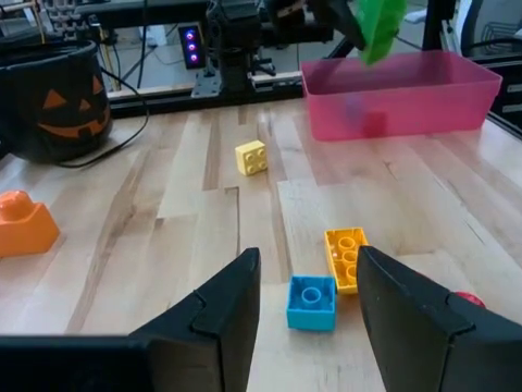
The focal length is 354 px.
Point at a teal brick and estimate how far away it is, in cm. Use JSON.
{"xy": [311, 302], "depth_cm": 23.6}
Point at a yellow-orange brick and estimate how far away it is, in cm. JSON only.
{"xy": [345, 258], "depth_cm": 26.8}
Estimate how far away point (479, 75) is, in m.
0.49
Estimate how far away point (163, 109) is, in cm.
62.4
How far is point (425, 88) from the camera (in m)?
0.44
